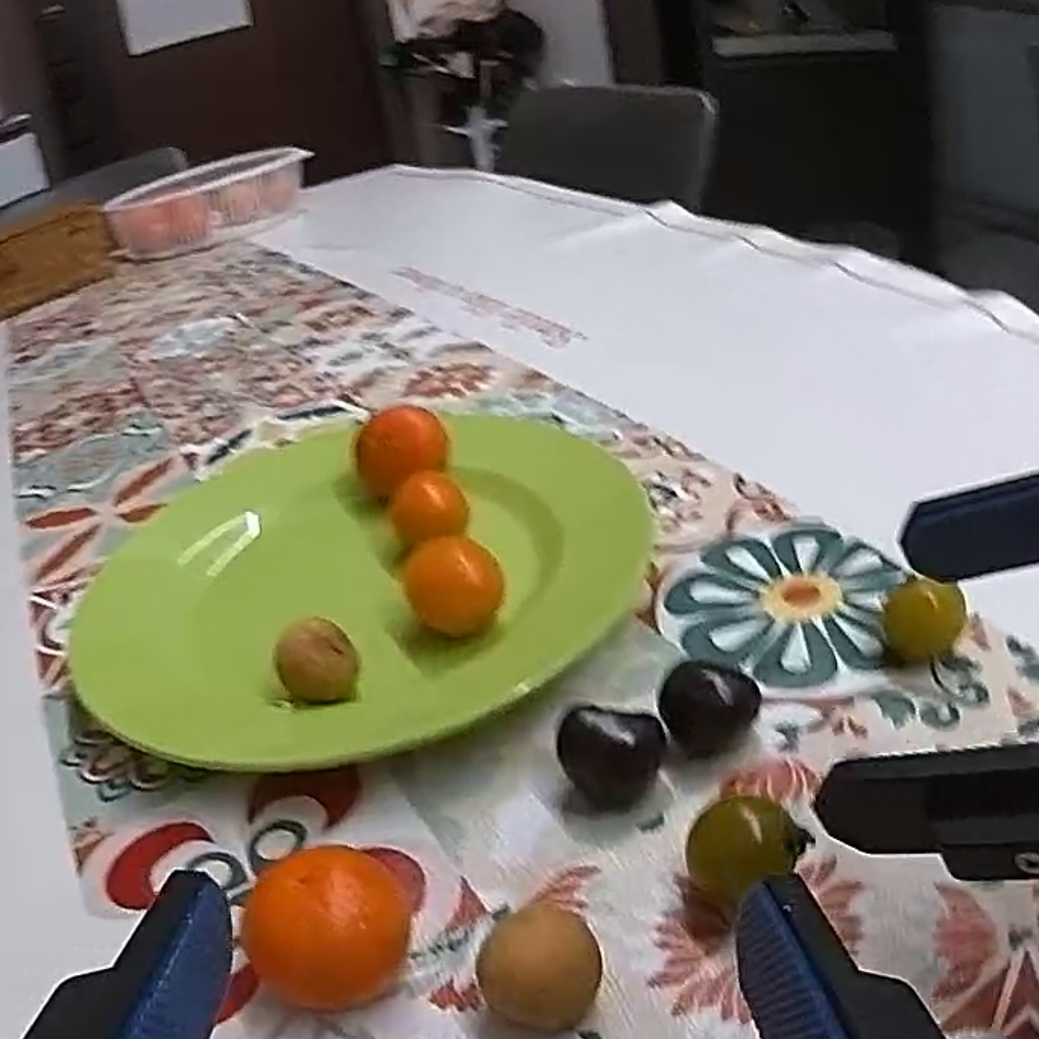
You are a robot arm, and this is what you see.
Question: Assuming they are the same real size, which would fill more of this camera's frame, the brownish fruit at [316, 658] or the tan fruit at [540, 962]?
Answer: the tan fruit

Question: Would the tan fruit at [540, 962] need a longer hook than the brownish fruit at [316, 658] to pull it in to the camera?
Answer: no

